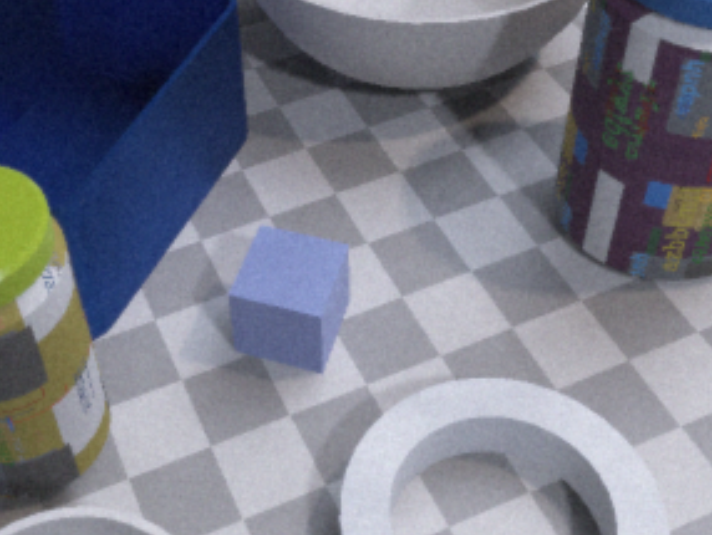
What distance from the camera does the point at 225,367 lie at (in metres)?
0.47

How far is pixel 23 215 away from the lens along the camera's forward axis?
35.4 centimetres

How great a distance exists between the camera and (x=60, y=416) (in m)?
0.40

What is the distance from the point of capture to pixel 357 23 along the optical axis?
49.2 cm

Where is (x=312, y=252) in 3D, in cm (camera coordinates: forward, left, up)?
(45.8, 1.7, 0.6)

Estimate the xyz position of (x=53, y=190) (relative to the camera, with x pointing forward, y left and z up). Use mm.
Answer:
(527, 141, 36)

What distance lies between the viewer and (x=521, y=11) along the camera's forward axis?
19.30 inches

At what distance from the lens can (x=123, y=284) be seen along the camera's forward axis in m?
0.48

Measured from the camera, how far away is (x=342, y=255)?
458 millimetres

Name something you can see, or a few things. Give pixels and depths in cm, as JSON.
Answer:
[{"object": "jar", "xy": [695, 70], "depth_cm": 40.6}]

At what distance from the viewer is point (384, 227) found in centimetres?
51.7
